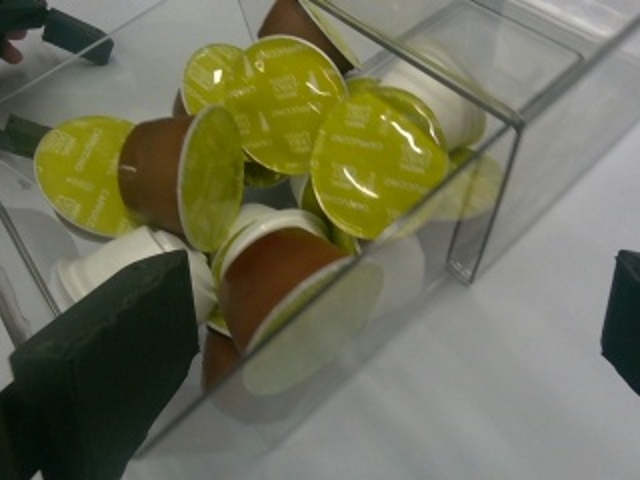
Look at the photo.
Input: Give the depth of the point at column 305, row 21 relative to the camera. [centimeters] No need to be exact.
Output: I'd say 18 centimeters.
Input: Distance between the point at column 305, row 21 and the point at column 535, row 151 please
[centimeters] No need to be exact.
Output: 11 centimeters
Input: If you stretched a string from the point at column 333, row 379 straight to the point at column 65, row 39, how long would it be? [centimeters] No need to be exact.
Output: Around 30 centimeters.
